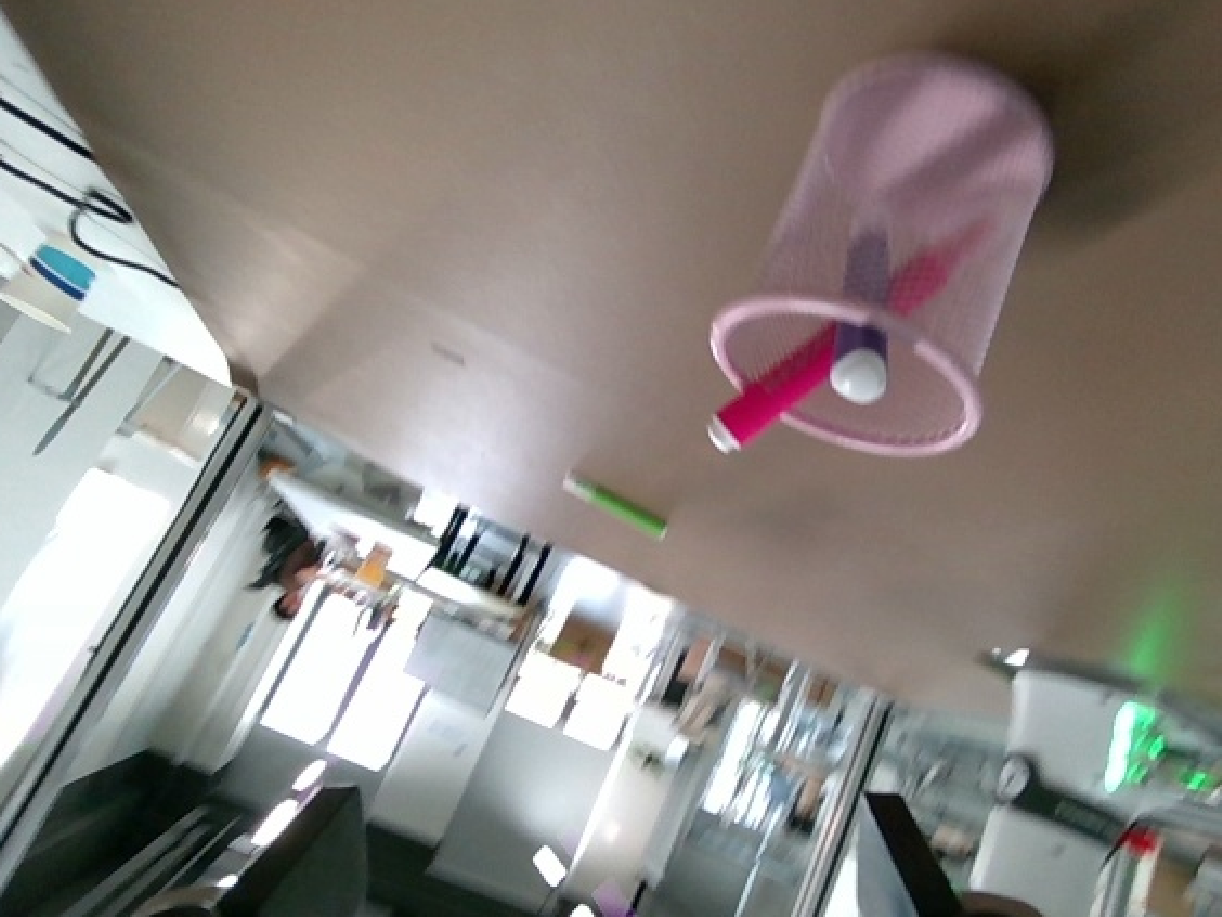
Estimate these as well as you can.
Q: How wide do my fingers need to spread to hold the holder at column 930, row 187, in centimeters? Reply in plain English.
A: The breadth of the holder at column 930, row 187 is about 7.6 centimeters.
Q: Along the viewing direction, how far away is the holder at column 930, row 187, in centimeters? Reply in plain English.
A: In camera coordinates, the holder at column 930, row 187 has a depth of 25.6 centimeters.
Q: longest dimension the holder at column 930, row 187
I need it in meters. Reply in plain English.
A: At its longest, the holder at column 930, row 187 measures roughly 0.130 meters.
